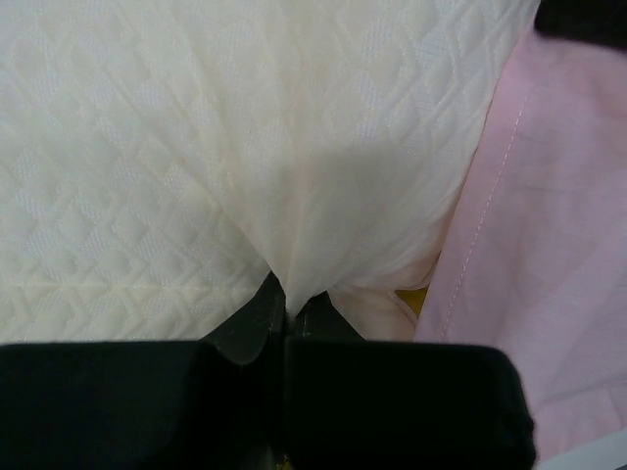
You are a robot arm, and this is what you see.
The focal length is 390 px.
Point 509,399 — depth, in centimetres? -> 3.1 centimetres
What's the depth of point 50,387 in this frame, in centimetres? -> 3.2 centimetres
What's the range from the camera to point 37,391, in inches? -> 1.2 inches
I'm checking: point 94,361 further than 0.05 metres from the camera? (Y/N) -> N
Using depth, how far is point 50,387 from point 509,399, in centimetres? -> 3.8 centimetres
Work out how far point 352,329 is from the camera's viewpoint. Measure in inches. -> 3.6 inches
